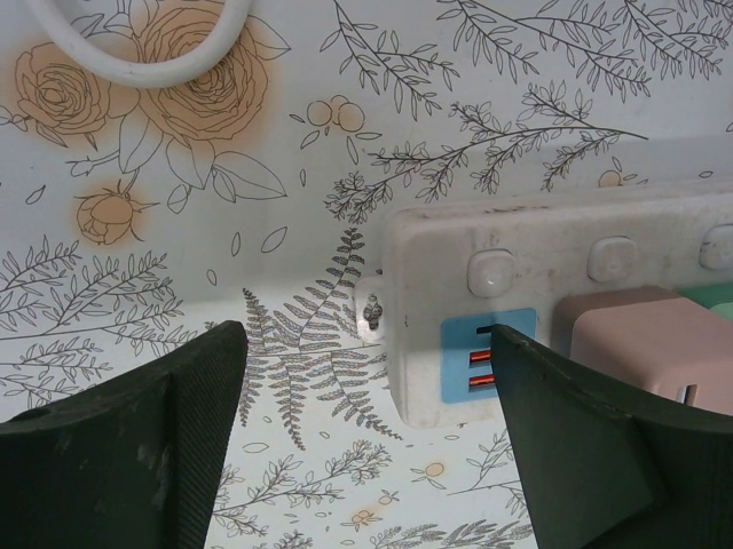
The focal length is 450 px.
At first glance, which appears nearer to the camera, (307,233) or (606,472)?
(606,472)

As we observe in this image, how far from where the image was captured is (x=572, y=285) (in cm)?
15.0

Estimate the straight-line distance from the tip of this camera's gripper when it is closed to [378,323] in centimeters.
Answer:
2.7

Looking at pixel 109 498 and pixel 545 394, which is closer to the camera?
pixel 109 498

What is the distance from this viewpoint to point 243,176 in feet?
0.499

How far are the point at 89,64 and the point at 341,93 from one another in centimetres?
7.4

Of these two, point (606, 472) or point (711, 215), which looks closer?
point (606, 472)

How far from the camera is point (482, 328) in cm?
15.1

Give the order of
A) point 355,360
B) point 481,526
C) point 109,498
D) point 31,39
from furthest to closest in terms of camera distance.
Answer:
point 481,526 → point 355,360 → point 31,39 → point 109,498

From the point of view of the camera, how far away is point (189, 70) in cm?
13.3

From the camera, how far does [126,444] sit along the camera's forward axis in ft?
0.250

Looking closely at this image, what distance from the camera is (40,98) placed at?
0.445ft

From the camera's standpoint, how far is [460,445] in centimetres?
20.7

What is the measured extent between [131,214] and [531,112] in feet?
0.471

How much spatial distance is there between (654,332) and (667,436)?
0.073 m

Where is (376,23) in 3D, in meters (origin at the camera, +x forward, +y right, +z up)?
(0.141, 0.004, 0.080)

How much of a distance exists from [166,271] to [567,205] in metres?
0.139

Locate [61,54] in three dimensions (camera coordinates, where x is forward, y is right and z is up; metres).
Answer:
(0.132, -0.090, 0.066)

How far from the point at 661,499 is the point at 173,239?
0.491 ft

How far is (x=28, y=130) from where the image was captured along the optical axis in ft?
0.453

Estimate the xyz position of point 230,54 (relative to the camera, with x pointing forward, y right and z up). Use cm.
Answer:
(13.9, -4.1, 6.9)

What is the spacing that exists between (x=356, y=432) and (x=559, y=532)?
112mm

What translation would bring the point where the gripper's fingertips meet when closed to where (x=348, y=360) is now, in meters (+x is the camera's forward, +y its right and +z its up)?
(0.033, -0.007, -0.016)

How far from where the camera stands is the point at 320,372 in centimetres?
18.3

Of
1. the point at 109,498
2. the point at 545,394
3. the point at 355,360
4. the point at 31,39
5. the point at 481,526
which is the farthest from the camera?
the point at 481,526

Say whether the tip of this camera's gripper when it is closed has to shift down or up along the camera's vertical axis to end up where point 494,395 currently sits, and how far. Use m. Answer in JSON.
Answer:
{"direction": "down", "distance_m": 0.024}

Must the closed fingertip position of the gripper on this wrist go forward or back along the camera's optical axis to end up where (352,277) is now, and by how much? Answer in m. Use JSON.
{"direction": "forward", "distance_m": 0.021}
